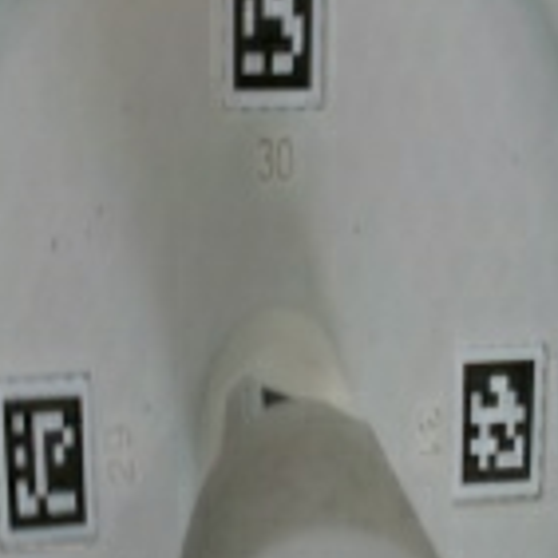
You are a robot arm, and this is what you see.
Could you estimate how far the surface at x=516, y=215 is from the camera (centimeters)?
17.0 centimeters
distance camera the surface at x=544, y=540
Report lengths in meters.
0.179 meters
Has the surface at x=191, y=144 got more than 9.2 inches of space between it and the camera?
No
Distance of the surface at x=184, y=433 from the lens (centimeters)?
16.8 centimeters
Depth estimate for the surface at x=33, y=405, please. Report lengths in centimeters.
16.5 centimeters
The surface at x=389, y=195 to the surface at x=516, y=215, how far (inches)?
1.4 inches
